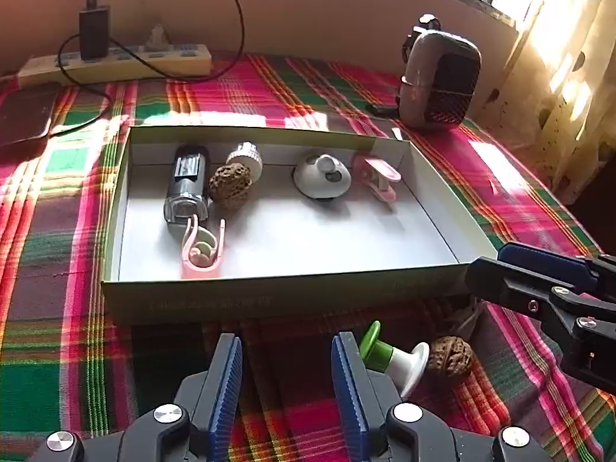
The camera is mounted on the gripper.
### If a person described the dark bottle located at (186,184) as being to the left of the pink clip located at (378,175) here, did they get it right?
yes

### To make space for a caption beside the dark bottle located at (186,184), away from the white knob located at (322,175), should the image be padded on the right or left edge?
left

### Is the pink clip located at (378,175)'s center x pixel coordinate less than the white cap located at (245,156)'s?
no

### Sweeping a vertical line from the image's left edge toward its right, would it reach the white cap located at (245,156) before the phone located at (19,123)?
no

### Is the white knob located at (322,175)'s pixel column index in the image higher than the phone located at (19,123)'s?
yes

